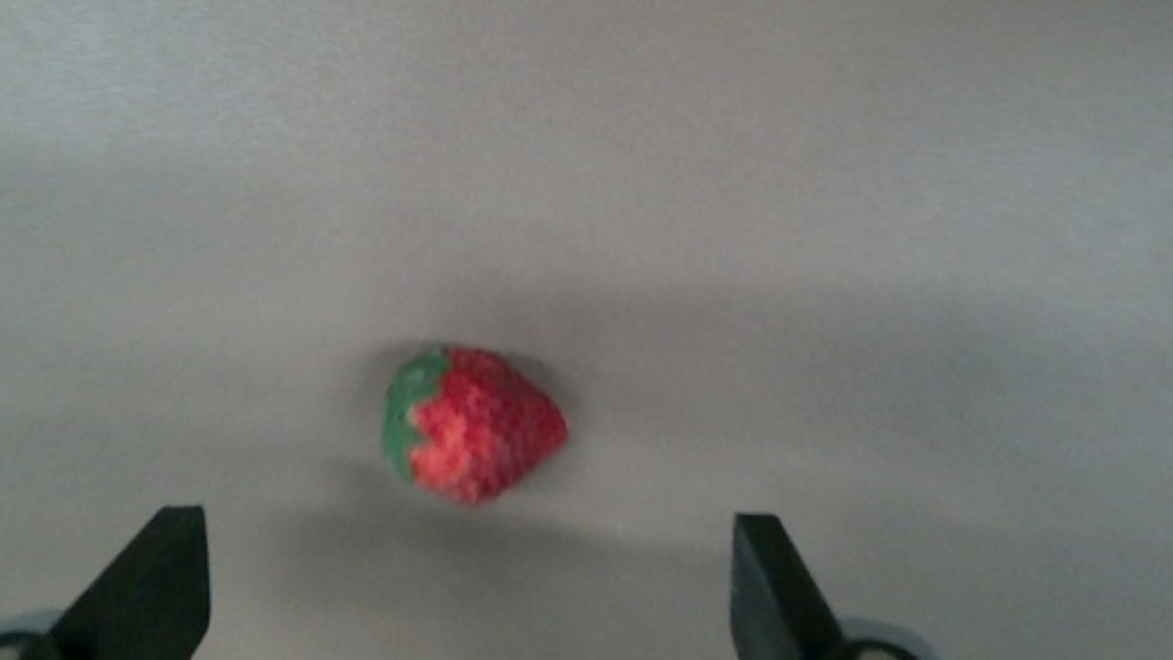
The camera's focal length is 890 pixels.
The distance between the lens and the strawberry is 7.1 inches.
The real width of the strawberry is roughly 1.4 inches.
